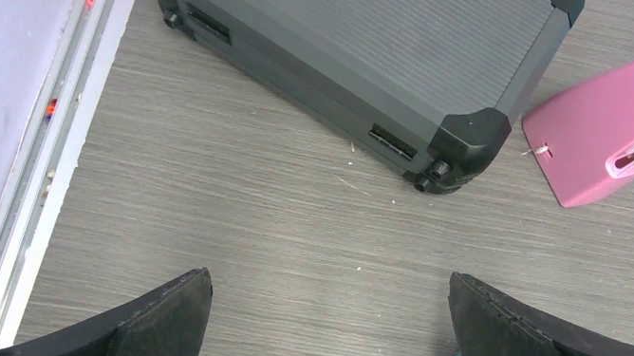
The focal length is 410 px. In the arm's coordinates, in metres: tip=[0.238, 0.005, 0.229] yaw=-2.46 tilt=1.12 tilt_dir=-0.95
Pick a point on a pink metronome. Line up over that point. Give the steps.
Pink metronome: pixel (608, 128)
Spot straight below the gripper: (303, 311)
Offset right in the picture: about 0.250 m
Offset up in the picture: about 0.145 m
Picture right, in the arm's axes = (cos(yaw), sin(yaw)) = (cos(-2.46), sin(-2.46)) = (-0.777, -0.630)
Picture up, in the arm's axes = (-sin(yaw), cos(yaw)) = (0.630, -0.777)
Move = offset right * picture right + offset up * picture up = 0.250 * (-0.777, -0.630) + 0.145 * (0.630, -0.777) = (-0.103, -0.270) m
Target = tip + move = (0.238, 0.005) + (-0.103, -0.270) = (0.135, -0.265) m
Length of the move = sqrt((-0.103)^2 + (-0.270)^2) = 0.289 m
Lined up to begin with (within 0.02 m)? 0.289 >= 0.02, so no
